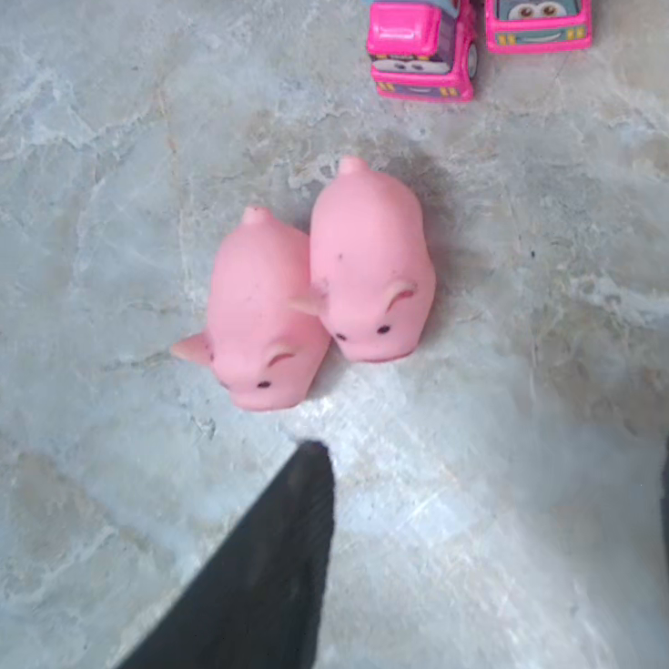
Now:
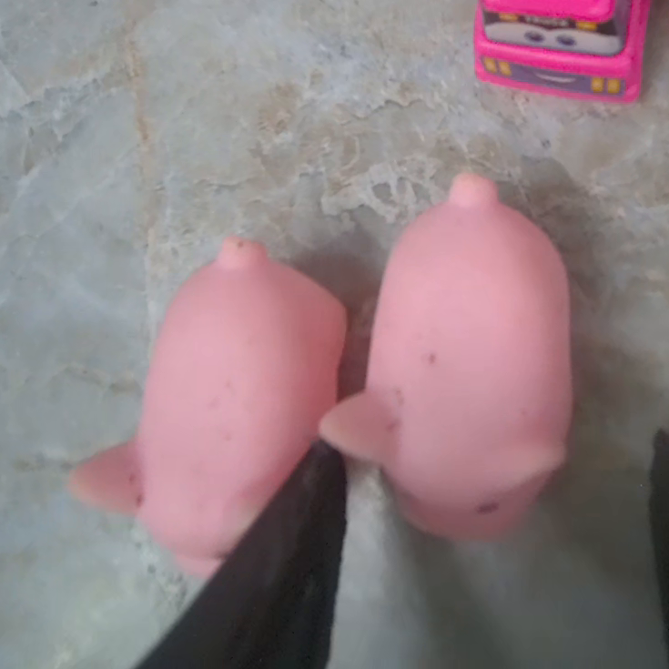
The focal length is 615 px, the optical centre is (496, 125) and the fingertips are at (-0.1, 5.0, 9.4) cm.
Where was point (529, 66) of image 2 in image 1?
[403, 84]
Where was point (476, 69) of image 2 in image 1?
[377, 89]
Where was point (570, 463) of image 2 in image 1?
[438, 316]
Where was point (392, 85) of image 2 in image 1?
[330, 104]
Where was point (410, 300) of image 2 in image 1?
[332, 219]
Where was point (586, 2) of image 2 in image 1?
[420, 45]
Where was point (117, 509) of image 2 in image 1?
[186, 373]
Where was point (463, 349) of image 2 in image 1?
[356, 249]
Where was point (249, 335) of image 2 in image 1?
[266, 257]
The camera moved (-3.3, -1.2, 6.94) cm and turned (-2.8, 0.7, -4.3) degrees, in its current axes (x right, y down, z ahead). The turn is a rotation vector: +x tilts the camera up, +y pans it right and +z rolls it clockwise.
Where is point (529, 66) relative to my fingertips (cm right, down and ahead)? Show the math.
Same point in image 1: (403, 84)
Lens distortion: small
Without the rotation = (403, 84) rotated by (2.8, -0.7, 4.3) degrees = (399, 46)
Parallax in x = 399 - 529 = -130 px
Pixels from centre = 399 - 496 = -97 px
Depth = (focal length · move right - pixels from centre · move ahead) / parallax = (615 · (-3.3) - (-97) · 6.94) / (-130) = (-2029.5 - (-673.18)) / (-130) = -1356.32 / (-130) = 10.4 cm
Right of the camera = (x - centre x) · depth / focal length = (529 - 496) · 10.4 / 615 = 0.6 cm
Down from the camera = (y - centre y) · depth / focal length = (66 - 125) · 10.4 / 615 = -1.0 cm
From the fingertips = (right, down, depth) - fingertips = (0.6, -1.0, 10.4) - (-0.1, 5.0, 9.4) = (0.7, -6.0, 1.0) cm
Would closing now pinch that exact spot? no
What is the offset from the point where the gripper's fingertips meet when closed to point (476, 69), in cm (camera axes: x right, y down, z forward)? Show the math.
Same point in image 1: (377, 89)
Lens distortion: small
Without the rotation = (377, 89) rotated by (2.8, -0.7, 4.3) degrees = (373, 49)
Parallax in x = 373 - 476 = -103 px
Pixels from centre = 373 - 496 = -123 px
Depth = (focal length · move right - pixels from centre · move ahead) / parallax = (615 · (-3.3) - (-123) · 6.94) / (-103) = (-2029.5 - (-853.62)) / (-103) = -1175.88 / (-103) = 11.4 cm
Right of the camera = (x - centre x) · depth / focal length = (476 - 496) · 11.4 / 615 = -0.4 cm
Down from the camera = (y - centre y) · depth / focal length = (69 - 125) · 11.4 / 615 = -1.0 cm
From the fingertips = (right, down, depth) - fingertips = (-0.4, -1.0, 11.4) - (-0.1, 5.0, 9.4) = (-0.3, -6.0, 2.0) cm
Would closing now pinch that exact spot? no
